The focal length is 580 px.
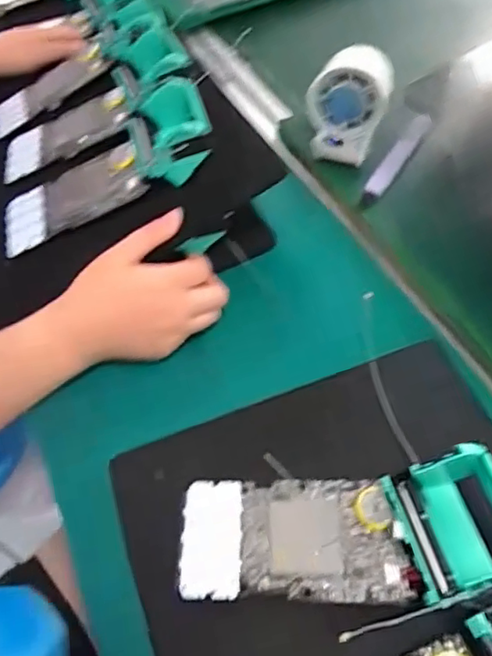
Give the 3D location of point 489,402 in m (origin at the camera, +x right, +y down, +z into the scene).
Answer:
(0.168, 0.050, 0.419)

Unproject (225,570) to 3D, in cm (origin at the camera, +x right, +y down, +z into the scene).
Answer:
(-1.3, 13.9, 34.7)

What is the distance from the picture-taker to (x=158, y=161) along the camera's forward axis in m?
0.428

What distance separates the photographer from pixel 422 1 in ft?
2.507

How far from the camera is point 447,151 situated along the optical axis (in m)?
0.514

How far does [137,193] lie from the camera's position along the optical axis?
0.452 m

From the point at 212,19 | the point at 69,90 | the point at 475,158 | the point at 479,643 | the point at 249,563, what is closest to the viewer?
the point at 479,643

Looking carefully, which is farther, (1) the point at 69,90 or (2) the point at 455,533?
(1) the point at 69,90

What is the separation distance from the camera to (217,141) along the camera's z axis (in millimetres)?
430

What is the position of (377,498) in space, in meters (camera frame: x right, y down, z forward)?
(0.077, 0.101, 0.361)

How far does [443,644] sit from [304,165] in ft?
1.322

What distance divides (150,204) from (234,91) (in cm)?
25.5

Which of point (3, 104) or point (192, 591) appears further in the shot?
point (3, 104)

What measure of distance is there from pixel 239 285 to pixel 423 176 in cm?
19.5

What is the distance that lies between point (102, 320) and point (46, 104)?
28.8 cm

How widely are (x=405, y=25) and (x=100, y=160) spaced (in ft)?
1.661

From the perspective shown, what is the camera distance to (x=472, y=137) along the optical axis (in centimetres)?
49.5

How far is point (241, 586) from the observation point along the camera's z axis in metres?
0.341

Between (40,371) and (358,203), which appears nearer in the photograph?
(40,371)

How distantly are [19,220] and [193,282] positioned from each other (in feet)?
0.586

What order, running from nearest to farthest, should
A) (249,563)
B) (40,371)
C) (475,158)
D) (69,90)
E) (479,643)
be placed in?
(479,643), (249,563), (40,371), (475,158), (69,90)

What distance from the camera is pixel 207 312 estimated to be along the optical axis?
0.436 metres

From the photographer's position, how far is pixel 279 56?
0.740m
